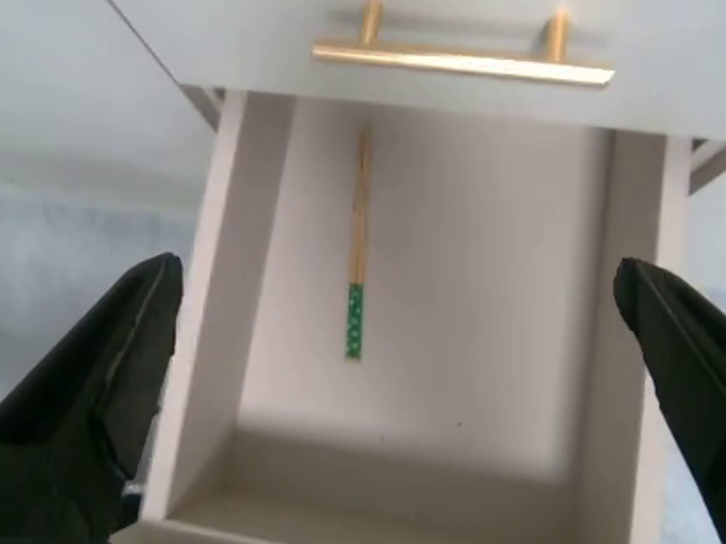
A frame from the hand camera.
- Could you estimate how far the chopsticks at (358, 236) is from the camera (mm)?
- 573 millimeters.
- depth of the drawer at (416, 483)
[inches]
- 20.7 inches.
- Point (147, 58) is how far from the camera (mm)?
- 395 millimeters.
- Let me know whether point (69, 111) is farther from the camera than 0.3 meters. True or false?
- True.
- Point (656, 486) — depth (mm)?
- 396 millimeters.
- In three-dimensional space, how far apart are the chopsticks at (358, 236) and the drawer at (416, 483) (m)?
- 0.241 meters.
